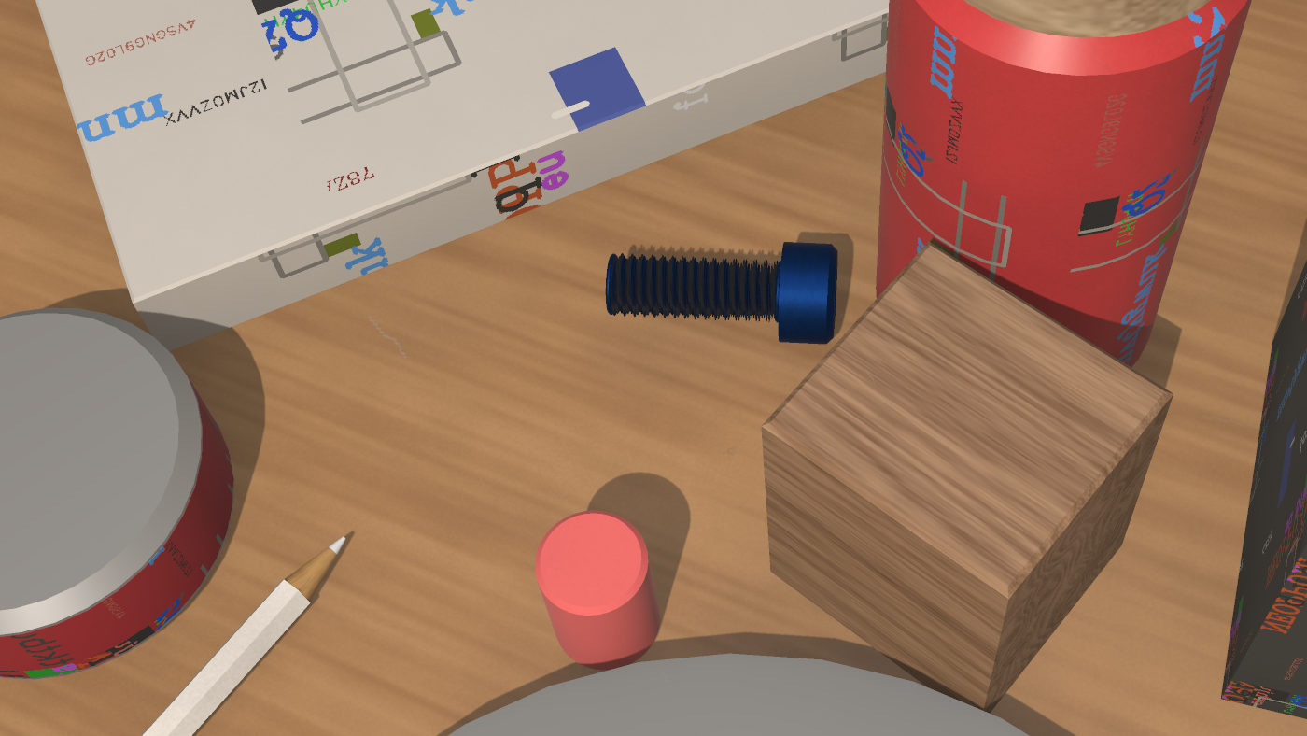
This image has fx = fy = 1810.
Say the depth of the block at (956, 475). Tell me briefly. Answer: Approximately 0.349 m.
Say the depth of the spot at pixel (999, 593). Tell me briefly. Answer: Approximately 0.338 m.
Say the depth of the cylinder at (598, 589). Tell me briefly. Answer: Approximately 0.386 m.
Say the depth of the bolt at (734, 290). Tell me briefly. Answer: Approximately 0.443 m.
